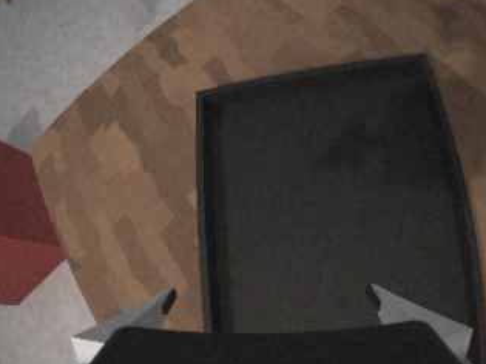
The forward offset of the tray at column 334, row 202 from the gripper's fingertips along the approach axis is 11.7 cm.
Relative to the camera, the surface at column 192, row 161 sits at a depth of 28.1 cm.
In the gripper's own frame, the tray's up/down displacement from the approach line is 1.4 cm up.
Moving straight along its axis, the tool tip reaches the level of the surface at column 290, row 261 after 10.7 cm.
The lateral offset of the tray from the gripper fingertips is 4.8 cm to the right.
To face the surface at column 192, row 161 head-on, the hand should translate 6.7 cm to the left and 4.2 cm up.
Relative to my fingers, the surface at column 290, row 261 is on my right.
